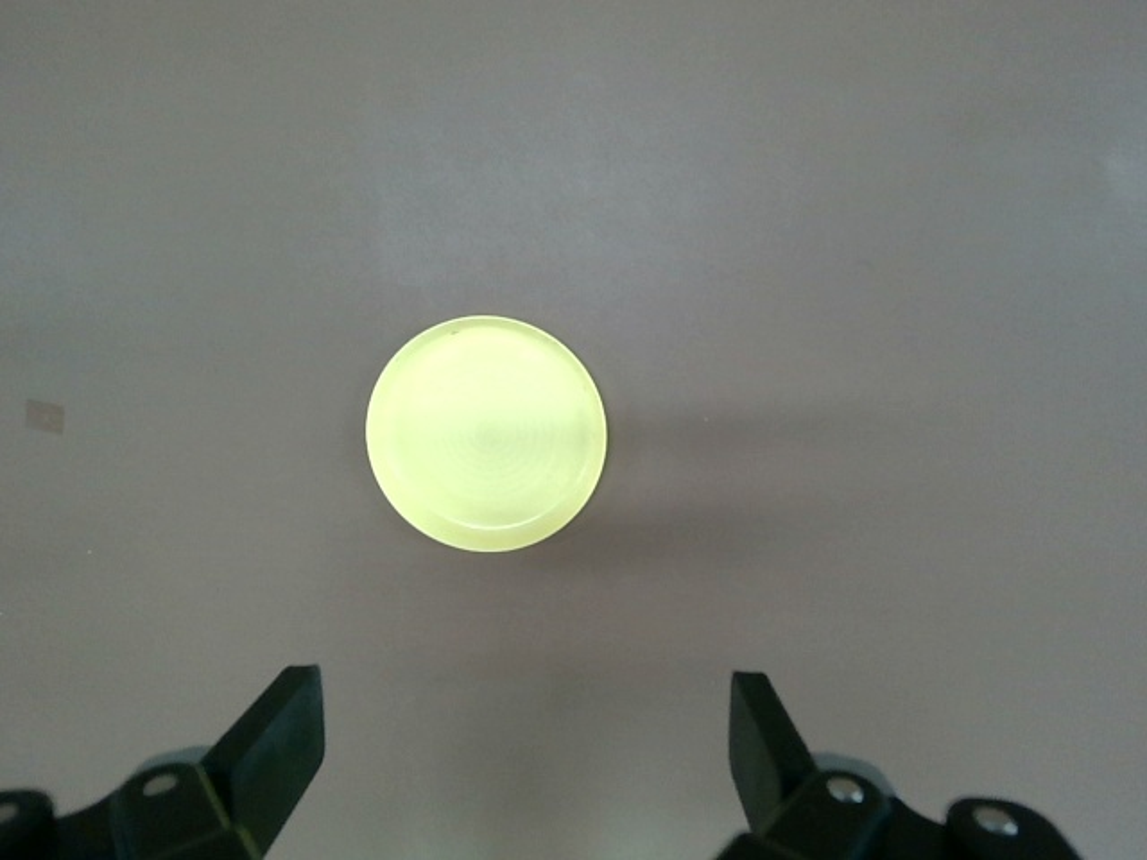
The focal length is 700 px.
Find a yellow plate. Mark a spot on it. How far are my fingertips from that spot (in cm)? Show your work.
Where the fingertips would meet: pixel (532, 685), depth ≈ 16.4 cm
Yellow plate: pixel (484, 412), depth ≈ 54.8 cm
Forward = object depth − fingertip depth = 54.8 − 16.4 = 38.4 cm
Right of the fingertips ≈ -6.3 cm
Down from the fingertips ≈ -7.5 cm
Total distance = √(forward² + right² + down²) = √(38.4² + (-6.3)² + (-7.5)²) = 39.6 cm
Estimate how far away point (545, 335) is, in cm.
53.0
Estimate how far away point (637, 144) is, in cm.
51.4
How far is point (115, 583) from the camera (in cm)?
57.8
